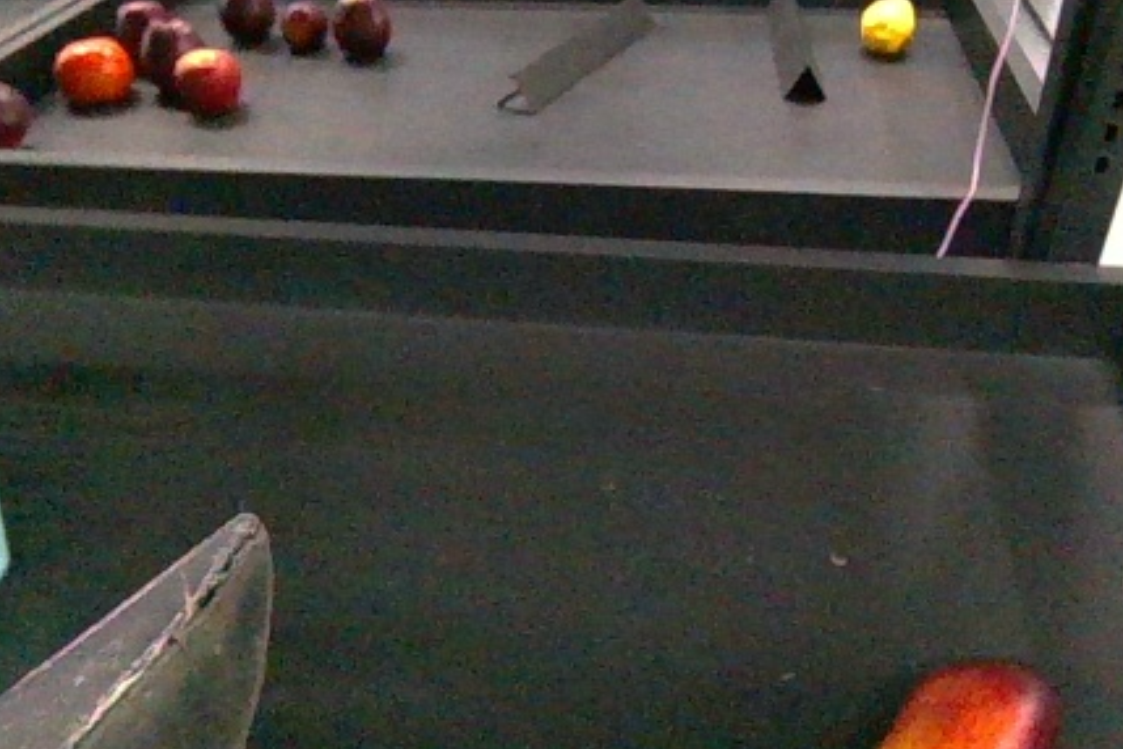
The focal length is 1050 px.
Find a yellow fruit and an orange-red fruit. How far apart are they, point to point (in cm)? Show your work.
Yellow fruit: at (888, 19), depth ≈ 129.8 cm
Orange-red fruit: at (92, 66), depth ≈ 121.4 cm
Offset in the image plane ≈ 95.7 cm
Depth offset = 129.8 - 121.4 = 8.4 cm
Straight-line distance = sqrt(offset in the image plane^2 + depth offset^2) = sqrt(95.7^2 + 8.4^2) = 96.1 cm
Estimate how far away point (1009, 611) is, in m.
0.593
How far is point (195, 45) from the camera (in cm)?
125.3
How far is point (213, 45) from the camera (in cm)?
140.0
